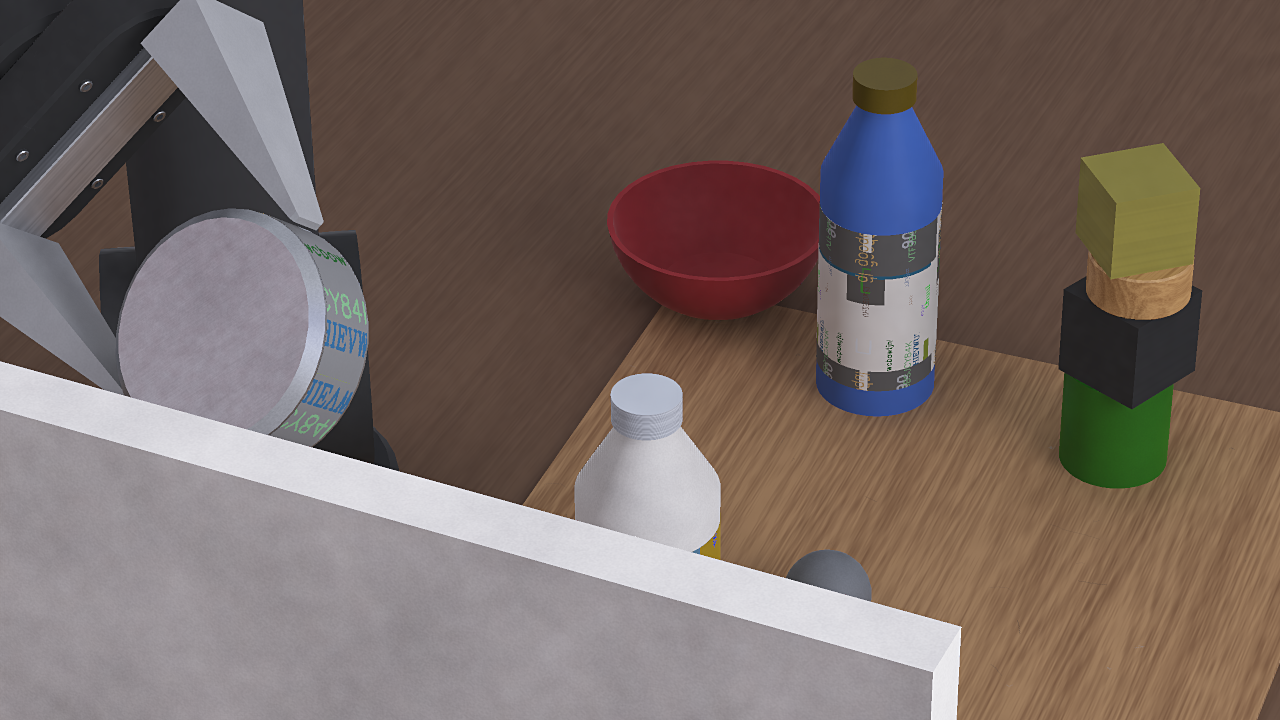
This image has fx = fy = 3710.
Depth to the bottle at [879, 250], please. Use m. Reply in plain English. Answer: 1.75 m from the camera.
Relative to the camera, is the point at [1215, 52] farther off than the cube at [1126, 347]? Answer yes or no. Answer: yes
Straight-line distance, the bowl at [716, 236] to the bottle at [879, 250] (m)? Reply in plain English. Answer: About 0.19 m.
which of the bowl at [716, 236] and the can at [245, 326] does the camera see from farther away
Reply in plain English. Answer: the bowl
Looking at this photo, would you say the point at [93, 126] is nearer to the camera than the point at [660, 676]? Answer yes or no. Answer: no
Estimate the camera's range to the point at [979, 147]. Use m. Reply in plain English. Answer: Estimated at 2.01 m.
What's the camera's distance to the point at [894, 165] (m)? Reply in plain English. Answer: It's roughly 1.73 m from the lens.
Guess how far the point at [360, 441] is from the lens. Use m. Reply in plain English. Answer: The point at [360, 441] sits about 1.65 m away.
